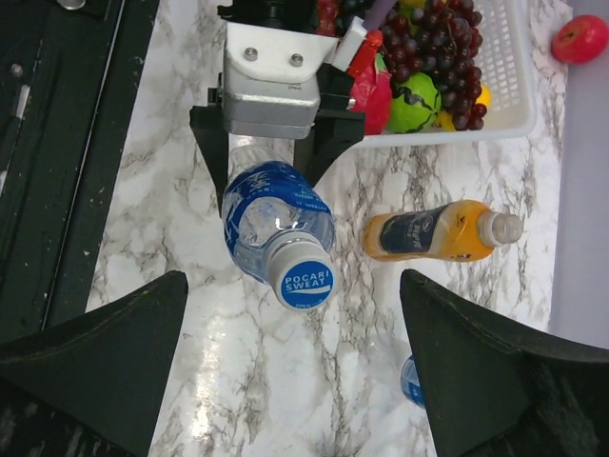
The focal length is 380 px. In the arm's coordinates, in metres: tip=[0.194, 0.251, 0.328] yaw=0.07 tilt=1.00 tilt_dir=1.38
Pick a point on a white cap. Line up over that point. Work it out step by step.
White cap: pixel (299, 268)
Spot straight below the gripper: (280, 278)
Gap right in the picture ≈ 0.007 m
Gap up in the picture ≈ 0.004 m
Picture right, in the arm's axes = (cos(yaw), sin(yaw)) = (cos(0.07), sin(0.07)) = (0.998, 0.070)
Picture up, in the arm's axes = (-sin(yaw), cos(yaw)) = (-0.070, 0.998)
Move = gap right × picture right + gap up × picture up = 0.007 × (0.998, 0.070) + 0.004 × (-0.070, 0.998) = (0.007, 0.004) m
Target = tip + move = (0.194, 0.251) + (0.007, 0.004) = (0.201, 0.255) m
Length of the move = √(0.007² + 0.004²) = 0.008 m
Lined up before the move (within 0.02 m)? 0.008 < 0.02, so yes
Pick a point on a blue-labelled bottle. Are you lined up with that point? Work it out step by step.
Blue-labelled bottle: pixel (278, 223)
Spot straight below the gripper: (280, 278)
Gap right in the picture ≈ 0.008 m
Gap up in the picture ≈ 0.028 m
Picture right, in the arm's axes = (cos(yaw), sin(yaw)) = (cos(0.07), sin(0.07)) = (0.998, 0.070)
Picture up, in the arm's axes = (-sin(yaw), cos(yaw)) = (-0.070, 0.998)
Move = gap right × picture right + gap up × picture up = 0.008 × (0.998, 0.070) + 0.028 × (-0.070, 0.998) = (0.006, 0.029) m
Target = tip + move = (0.194, 0.251) + (0.006, 0.029) = (0.200, 0.280) m
Length of the move = √(0.006² + 0.029²) = 0.030 m
Lined up (within 0.02 m)? 0.030 ≥ 0.02, so no
